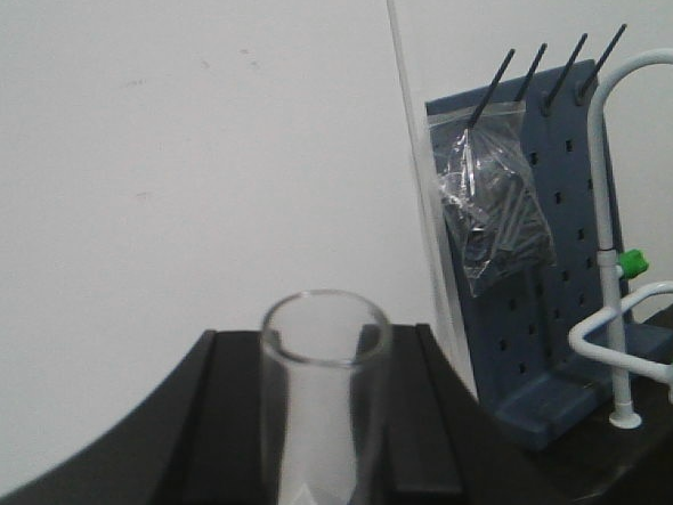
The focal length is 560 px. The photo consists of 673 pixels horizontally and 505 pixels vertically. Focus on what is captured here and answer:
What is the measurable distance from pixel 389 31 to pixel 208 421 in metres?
0.802

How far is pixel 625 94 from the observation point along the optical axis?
108.1 centimetres

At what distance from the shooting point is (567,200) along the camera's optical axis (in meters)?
1.009

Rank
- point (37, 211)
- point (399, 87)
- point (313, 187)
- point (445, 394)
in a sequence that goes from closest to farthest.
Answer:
point (445, 394) < point (37, 211) < point (313, 187) < point (399, 87)

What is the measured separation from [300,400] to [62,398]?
592 millimetres

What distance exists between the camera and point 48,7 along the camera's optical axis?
0.564 m

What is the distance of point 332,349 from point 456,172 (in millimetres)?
781

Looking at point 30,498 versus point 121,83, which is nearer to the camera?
point 30,498

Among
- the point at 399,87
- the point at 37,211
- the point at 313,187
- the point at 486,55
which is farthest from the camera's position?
the point at 486,55

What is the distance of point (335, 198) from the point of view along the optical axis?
77.6 cm

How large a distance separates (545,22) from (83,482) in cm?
106.8

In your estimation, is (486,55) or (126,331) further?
(486,55)

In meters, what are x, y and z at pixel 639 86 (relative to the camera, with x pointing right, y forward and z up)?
(0.581, 1.100, 0.321)

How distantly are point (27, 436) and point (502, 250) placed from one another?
648mm

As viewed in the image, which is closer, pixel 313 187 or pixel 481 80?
pixel 313 187

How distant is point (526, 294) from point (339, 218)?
0.387 metres

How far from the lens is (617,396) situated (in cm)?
91.7

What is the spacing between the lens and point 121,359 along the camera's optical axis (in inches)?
24.75

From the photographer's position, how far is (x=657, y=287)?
2.994 ft

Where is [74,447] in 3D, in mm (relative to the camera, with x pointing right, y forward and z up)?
(-280, 608, -209)

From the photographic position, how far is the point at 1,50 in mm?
545

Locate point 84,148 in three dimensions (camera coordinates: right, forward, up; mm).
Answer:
(-271, 595, 112)

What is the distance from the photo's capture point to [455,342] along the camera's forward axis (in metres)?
0.919
